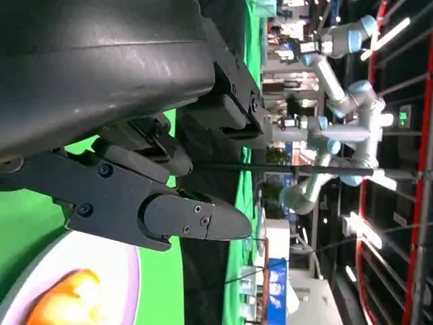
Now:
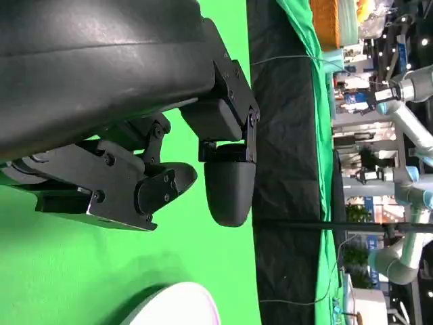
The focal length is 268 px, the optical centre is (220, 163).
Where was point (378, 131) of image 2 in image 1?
[304, 81]
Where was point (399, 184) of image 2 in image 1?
[311, 132]
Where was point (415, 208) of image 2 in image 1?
[320, 153]
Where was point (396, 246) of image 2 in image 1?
[303, 184]
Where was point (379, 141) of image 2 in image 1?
[304, 91]
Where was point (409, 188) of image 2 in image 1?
[318, 135]
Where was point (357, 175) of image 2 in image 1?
[278, 122]
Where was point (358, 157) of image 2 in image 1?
[285, 104]
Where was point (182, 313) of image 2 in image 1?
[101, 245]
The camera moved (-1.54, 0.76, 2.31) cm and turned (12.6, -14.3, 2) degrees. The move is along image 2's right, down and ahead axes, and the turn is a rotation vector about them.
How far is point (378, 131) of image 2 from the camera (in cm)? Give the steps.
Match in image 1: (304, 81)
Lens distortion: small
With the camera's turn undone = (304, 81) rotated by (-12.6, 14.3, -2) degrees = (377, 133)
Shift in y = 133 - 131 = 2 px, too small to triangulate
Depth ≈ 436.7 cm
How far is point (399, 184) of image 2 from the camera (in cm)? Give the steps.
Match in image 1: (311, 132)
Lens distortion: small
With the camera's turn undone = (311, 132) rotated by (-12.6, 14.3, -2) degrees = (394, 186)
Shift in x = 394 - 399 = -5 px, too small to triangulate
Depth ≈ 128.5 cm
